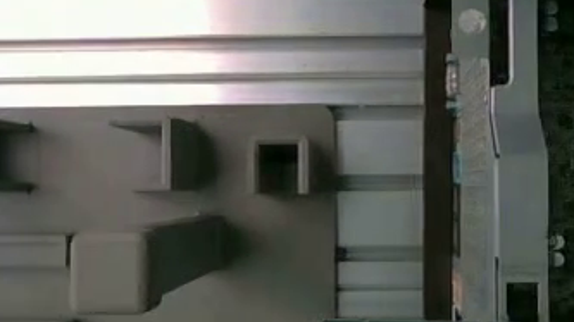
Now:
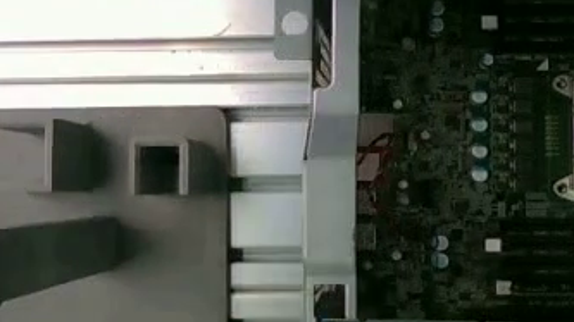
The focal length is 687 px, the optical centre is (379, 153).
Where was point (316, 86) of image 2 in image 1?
[495, 84]
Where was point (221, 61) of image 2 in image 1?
[325, 59]
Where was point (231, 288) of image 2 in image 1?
[338, 287]
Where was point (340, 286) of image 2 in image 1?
[533, 285]
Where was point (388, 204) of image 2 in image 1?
hidden
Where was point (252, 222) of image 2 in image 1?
[359, 221]
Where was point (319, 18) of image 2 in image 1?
[493, 16]
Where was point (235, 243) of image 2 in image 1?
[342, 242]
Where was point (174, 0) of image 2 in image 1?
out of view
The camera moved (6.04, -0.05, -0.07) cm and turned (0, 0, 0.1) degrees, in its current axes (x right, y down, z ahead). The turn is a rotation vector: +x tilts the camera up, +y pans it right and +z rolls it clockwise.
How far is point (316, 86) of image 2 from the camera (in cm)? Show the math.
Same point in image 1: (495, 84)
Lens distortion: small
With the camera's turn undone = (495, 84) rotated by (0, 0, -0.1) degrees = (495, 84)
Parallax in x = 495 - 316 = 179 px
Pixels from centre = 495 - 379 = 116 px
Depth = (focal length × move right - pixels from centre × move ahead) / parallax = (687 × 6.04 - 116 × (-0.07)) / 179 = (4149.48 - (-8.12)) / 179 = 4157.6 / 179 = 23.2 cm
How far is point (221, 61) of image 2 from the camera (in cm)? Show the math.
Same point in image 1: (325, 59)
Lens distortion: small
With the camera's turn undone = (325, 59) rotated by (0, 0, -0.1) degrees = (325, 59)
Parallax in x = 325 - 221 = 104 px
Pixels from centre = 325 - 379 = -54 px
Depth = (focal length × move right - pixels from centre × move ahead) / parallax = (687 × 6.04 - (-54) × (-0.07)) / 104 = (4149.48 - 3.78) / 104 = 4145.7 / 104 = 39.9 cm
